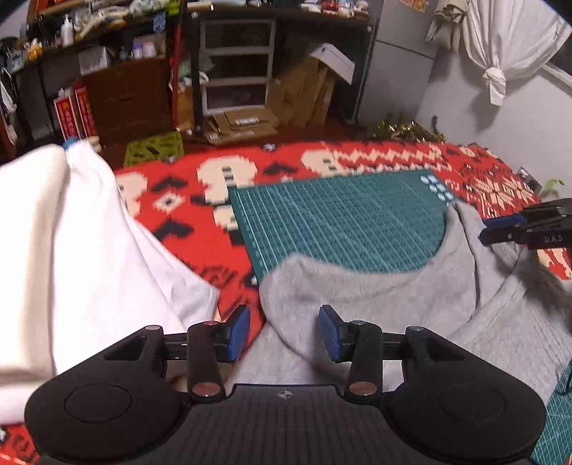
- Give the depth of point column 425, row 282 relative to the camera.
[A] 8.0 in [B] 3.7 in
- [A] 8.0 in
- Estimate the true distance between point column 425, row 282 and point column 433, row 137.
[A] 66.4 in [B] 39.0 in
- [A] 66.4 in
- How much is the distance from point column 158, row 313 to point column 263, row 80?
[A] 114.6 in [B] 68.5 in [C] 40.9 in [D] 24.4 in
- [B] 68.5 in
